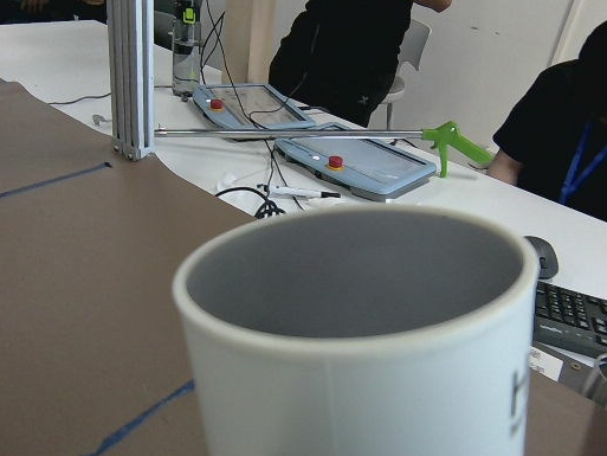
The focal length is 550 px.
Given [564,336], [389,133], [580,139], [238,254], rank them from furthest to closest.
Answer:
[580,139]
[389,133]
[564,336]
[238,254]

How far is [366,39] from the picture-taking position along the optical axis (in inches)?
65.49

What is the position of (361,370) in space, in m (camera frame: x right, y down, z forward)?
(0.010, 0.025, 0.097)

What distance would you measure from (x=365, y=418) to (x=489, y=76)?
247.2 centimetres

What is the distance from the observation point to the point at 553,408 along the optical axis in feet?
1.665

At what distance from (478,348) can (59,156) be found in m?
0.827

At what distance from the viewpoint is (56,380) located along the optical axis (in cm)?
46.6

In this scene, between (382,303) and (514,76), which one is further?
(514,76)

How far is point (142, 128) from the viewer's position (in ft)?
2.595

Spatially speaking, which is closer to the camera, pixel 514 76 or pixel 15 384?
pixel 15 384

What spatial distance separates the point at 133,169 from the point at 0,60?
3.028 ft

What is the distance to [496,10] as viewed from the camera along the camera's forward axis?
2.228 m

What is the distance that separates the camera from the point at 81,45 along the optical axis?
1.690m

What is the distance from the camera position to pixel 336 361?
0.097 metres

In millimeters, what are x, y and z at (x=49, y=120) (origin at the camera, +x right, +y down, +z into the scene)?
(-423, -179, 927)

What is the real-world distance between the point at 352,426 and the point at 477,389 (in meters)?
0.025

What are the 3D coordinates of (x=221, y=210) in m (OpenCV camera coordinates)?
(-0.111, -0.024, 0.748)

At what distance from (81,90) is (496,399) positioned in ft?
4.697

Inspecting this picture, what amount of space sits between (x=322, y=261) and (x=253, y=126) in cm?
109.7

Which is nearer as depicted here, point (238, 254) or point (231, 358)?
point (231, 358)

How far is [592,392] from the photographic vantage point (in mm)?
542

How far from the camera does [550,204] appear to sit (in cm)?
114.7

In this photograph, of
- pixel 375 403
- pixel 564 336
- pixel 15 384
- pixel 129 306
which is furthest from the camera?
pixel 564 336
